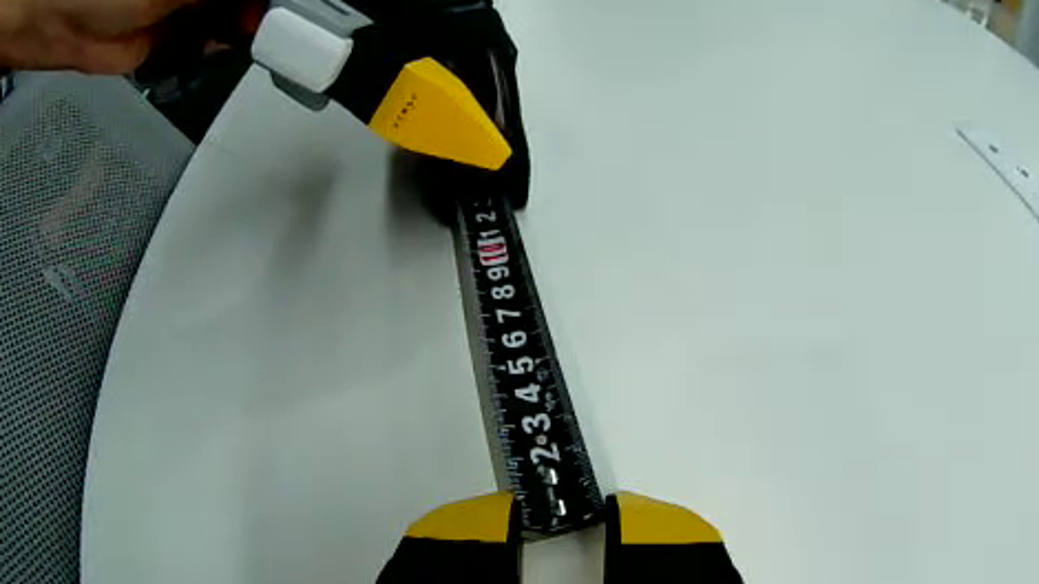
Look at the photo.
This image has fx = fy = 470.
Where along the depth axis is the tape measure located at 527,401, counting from the camera? I need it in centimetres.
13 centimetres

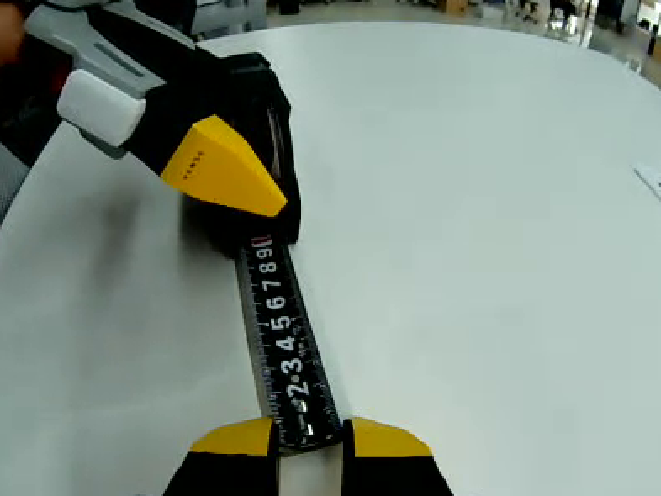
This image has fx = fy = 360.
Where along the depth axis is the tape measure located at 283,345, counting from the camera? I need it in centimetres.
13 centimetres

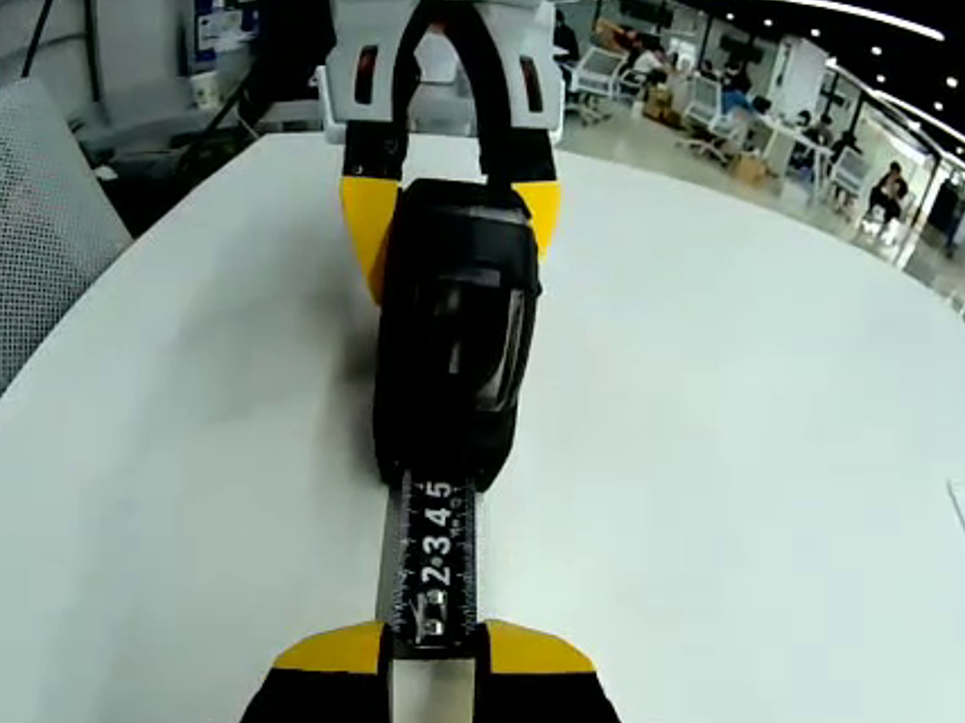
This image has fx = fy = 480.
Where along the depth axis is the black tape measure located at 432,608, counting from the camera? I need it in centimetres.
12 centimetres

